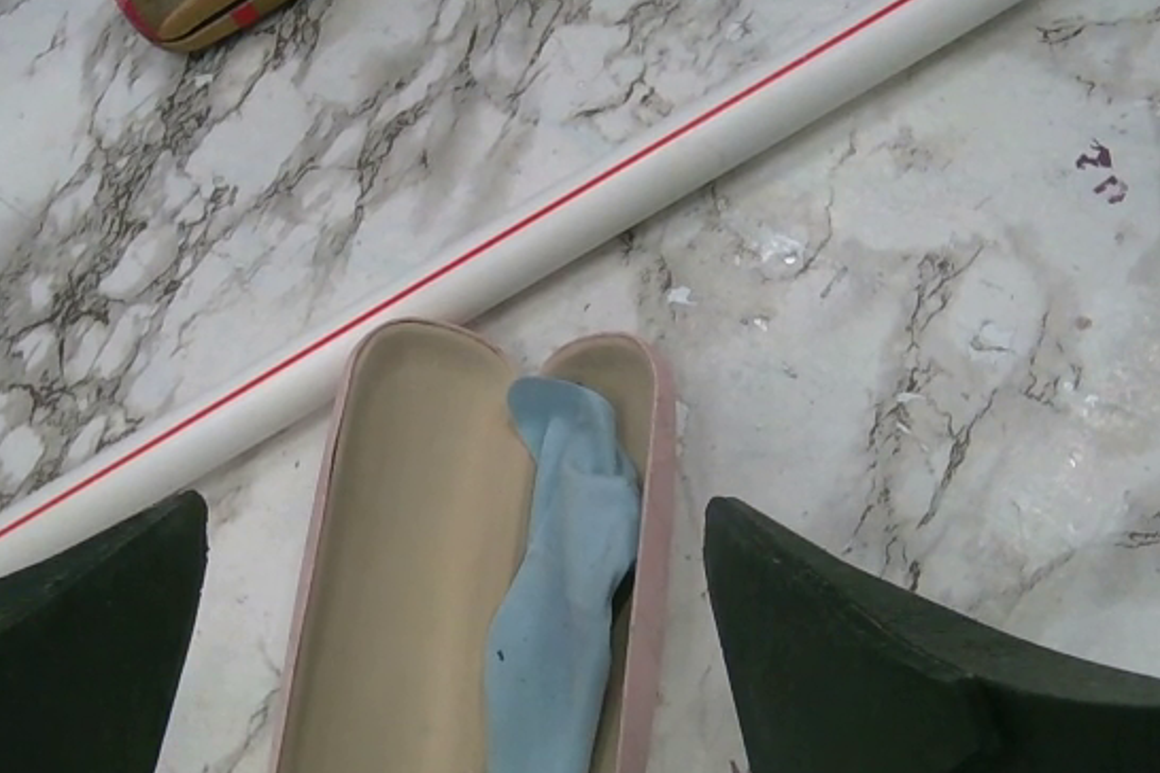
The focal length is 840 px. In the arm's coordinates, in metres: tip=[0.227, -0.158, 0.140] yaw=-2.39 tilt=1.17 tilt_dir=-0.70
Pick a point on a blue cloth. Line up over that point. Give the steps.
Blue cloth: at (549, 657)
Where the gripper would land: (553, 569)
Offset right in the picture ≈ -0.003 m
Offset up in the picture ≈ -0.025 m
Picture right, in the arm's axes = (cos(yaw), sin(yaw)) = (cos(-2.39), sin(-2.39)) = (-0.731, -0.683)
Picture up, in the arm's axes = (-sin(yaw), cos(yaw)) = (0.683, -0.731)
Move = offset right × picture right + offset up × picture up = -0.003 × (-0.731, -0.683) + (-0.025) × (0.683, -0.731) = (-0.015, 0.020) m
Target = tip + move = (0.227, -0.158) + (-0.015, 0.020) = (0.212, -0.138) m
Length of the move = √((-0.015)² + 0.020²) = 0.025 m
Lined up to begin with (within 0.02 m)? 0.025 ≥ 0.02, so no
